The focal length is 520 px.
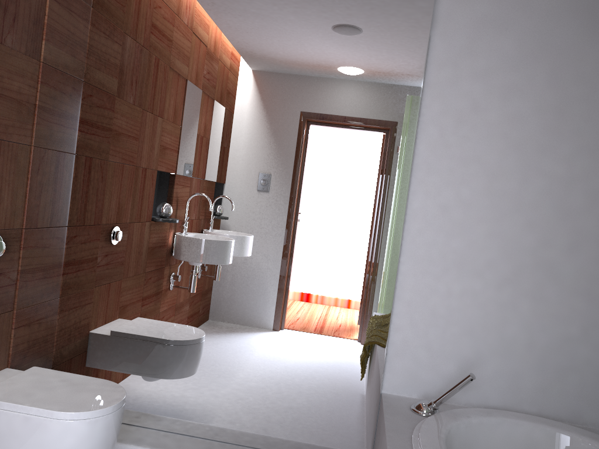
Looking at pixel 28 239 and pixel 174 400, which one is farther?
pixel 174 400

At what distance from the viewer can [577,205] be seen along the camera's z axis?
2.04m

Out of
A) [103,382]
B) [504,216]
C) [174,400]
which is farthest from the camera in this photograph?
[174,400]

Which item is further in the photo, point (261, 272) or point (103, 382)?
point (261, 272)

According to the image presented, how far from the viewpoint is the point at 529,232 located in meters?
2.06

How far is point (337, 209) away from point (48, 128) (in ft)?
3.92

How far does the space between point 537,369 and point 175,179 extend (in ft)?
5.49

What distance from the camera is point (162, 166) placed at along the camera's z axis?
222 cm

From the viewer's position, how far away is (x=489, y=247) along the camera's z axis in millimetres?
2080

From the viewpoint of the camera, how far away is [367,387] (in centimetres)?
213

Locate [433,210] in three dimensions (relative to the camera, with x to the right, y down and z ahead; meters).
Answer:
(0.54, -0.06, 2.10)

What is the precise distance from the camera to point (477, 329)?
82.4 inches

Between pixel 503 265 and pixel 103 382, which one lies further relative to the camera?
pixel 503 265

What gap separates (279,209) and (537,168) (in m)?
1.04

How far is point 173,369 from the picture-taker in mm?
2233

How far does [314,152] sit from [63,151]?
1.05 m

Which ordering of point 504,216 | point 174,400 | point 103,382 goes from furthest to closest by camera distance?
point 174,400 → point 504,216 → point 103,382

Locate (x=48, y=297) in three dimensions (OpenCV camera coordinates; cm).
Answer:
(-106, 31, 220)

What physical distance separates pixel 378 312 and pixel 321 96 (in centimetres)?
92

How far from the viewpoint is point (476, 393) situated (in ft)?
6.89

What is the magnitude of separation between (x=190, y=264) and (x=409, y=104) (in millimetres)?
1125

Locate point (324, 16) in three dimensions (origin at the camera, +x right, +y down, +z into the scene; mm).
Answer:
(104, -850, 2114)

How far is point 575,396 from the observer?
2055 mm
